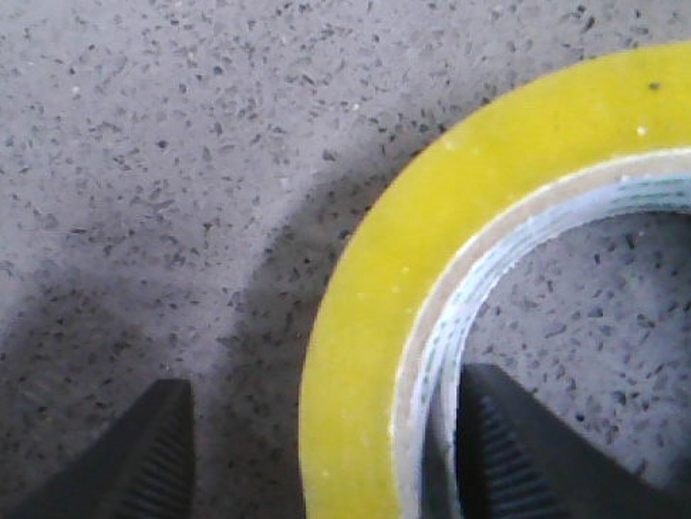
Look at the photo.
Q: Determine the distance from the tape at (377, 356) to the spot at pixel (430, 380).
A: 0.9 cm
Q: Quick one: the spot at pixel (186, 250) nearer the lens than the tape at (377, 356)? True or false?
A: false
Q: which is deeper the spot at pixel (430, 380) or the spot at pixel (147, 16)
A: the spot at pixel (147, 16)
Q: Is the spot at pixel (364, 108) less than 6.6 cm away from where the picture was taken? True or false?
A: false
Q: What margin of depth does the spot at pixel (686, 407) have over the spot at pixel (340, 313)?
A: 2.4 cm
Q: If I'm looking through this camera, how far away is the spot at pixel (70, 337)?
A: 16.2 cm
